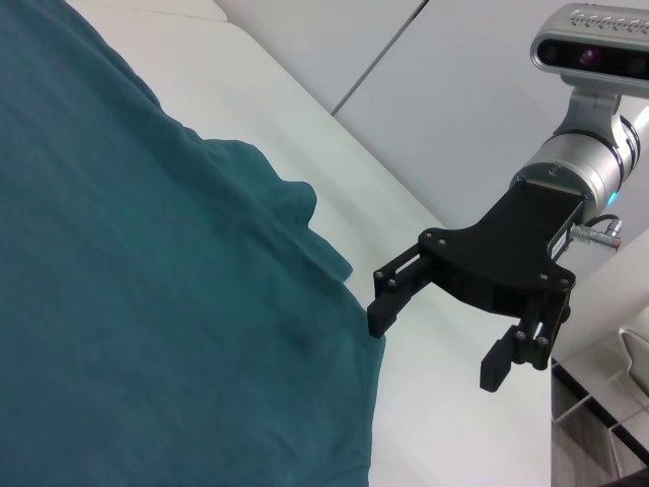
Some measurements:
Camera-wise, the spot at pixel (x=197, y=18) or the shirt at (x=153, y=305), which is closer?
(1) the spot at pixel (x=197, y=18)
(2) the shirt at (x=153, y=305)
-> 2
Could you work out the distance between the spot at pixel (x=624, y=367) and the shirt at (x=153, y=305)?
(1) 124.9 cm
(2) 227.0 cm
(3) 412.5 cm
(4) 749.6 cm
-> 2
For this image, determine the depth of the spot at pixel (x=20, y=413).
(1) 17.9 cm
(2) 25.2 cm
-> 2
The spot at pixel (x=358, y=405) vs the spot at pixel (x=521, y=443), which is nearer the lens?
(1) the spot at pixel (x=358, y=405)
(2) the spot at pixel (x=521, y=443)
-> 1
